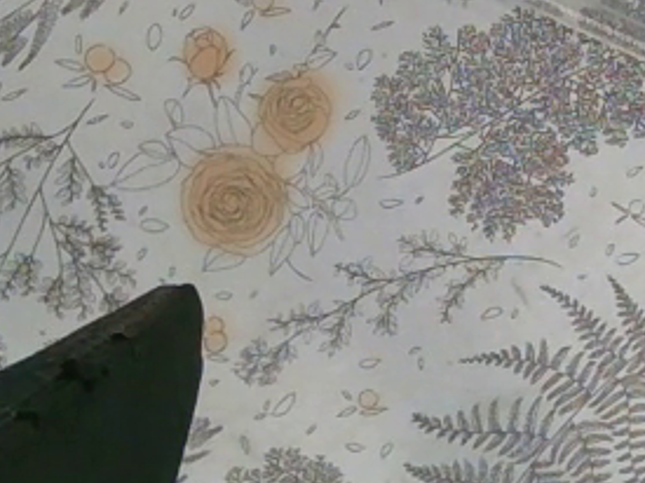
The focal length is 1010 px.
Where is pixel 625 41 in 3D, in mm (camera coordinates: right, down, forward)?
(124, -82, 395)

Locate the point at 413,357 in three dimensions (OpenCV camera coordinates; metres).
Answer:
(0.038, 0.046, 0.402)

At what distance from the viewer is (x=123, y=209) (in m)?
0.40

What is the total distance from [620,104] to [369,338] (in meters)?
0.14

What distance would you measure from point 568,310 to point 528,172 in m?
0.06

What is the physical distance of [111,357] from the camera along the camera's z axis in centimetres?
12.1

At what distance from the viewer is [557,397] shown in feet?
1.32

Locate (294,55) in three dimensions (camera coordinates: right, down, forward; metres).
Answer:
(-0.009, -0.072, 0.393)

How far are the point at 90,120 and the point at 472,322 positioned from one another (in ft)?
0.54

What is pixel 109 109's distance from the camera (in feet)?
1.29

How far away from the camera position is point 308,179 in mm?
396

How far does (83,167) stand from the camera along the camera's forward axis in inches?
15.52

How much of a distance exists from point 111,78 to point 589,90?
186mm

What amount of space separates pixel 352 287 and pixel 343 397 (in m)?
0.04

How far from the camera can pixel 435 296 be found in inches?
15.76

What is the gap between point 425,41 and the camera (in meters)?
0.39

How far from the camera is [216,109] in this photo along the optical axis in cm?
39.4
